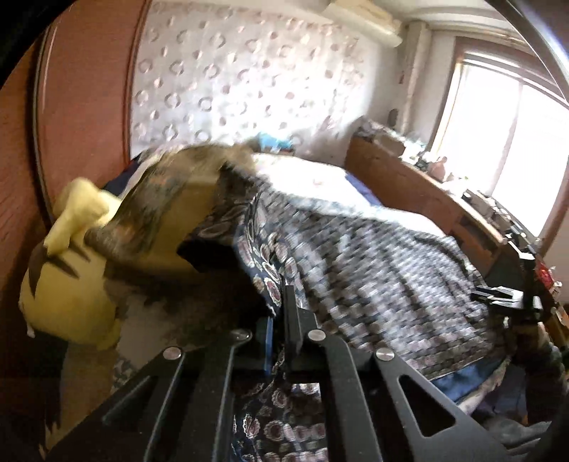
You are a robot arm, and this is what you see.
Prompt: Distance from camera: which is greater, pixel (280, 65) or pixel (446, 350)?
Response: pixel (280, 65)

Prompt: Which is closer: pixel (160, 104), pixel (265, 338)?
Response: pixel (265, 338)

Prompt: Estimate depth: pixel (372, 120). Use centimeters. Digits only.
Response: 215

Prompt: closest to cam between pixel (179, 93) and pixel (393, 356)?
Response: pixel (393, 356)

